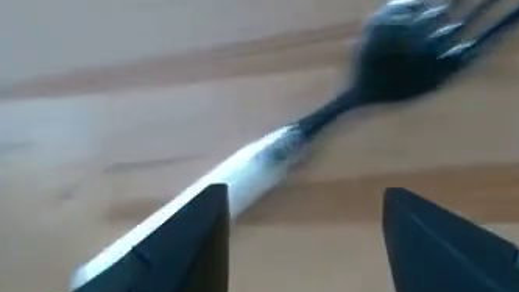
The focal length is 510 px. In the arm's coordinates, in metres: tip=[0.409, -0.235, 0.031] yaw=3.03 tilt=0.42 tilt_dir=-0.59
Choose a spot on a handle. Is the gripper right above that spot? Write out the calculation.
Handle: pixel (262, 156)
Spot straight below the gripper: (354, 168)
Gap right in the picture ≈ -0.024 m
Gap up in the picture ≈ 0.002 m
Picture right, in the arm's axes = (cos(yaw), sin(yaw)) = (cos(3.03), sin(3.03)) = (-0.994, 0.111)
Picture up, in the arm's axes = (-sin(yaw), cos(yaw)) = (-0.111, -0.994)
Move = gap right × picture right + gap up × picture up = -0.024 × (-0.994, 0.111) + 0.002 × (-0.111, -0.994) = (0.024, -0.005) m
New position = tip + move = (0.409, -0.235) + (0.024, -0.005) = (0.433, -0.240) m
Length of the move = √(0.024² + (-0.005)²) = 0.025 m
Lined up (within 0.02 m)? 0.025 ≥ 0.02, so no
